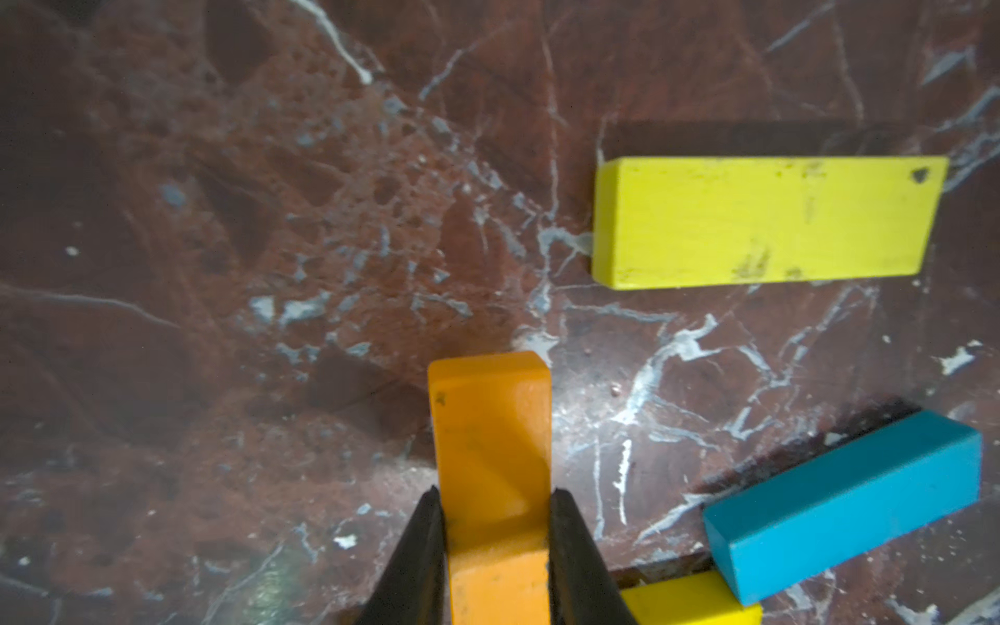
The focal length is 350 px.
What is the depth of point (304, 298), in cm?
9.1
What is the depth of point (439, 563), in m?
0.088
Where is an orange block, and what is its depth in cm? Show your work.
Location: (491, 394)
Edges: (441, 494), (550, 487)
Span in pixels = √((550 − 441)² + (494 − 487)²) = 109 px
Actual span ≈ 2.7 cm
Depth = focal length × actual span ÷ span in pixels = 350 × 2.7 ÷ 109 = 8.7 cm
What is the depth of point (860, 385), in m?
0.121
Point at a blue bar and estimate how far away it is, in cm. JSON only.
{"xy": [901, 476], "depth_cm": 11.4}
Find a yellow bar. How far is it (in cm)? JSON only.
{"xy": [696, 222], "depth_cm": 8.4}
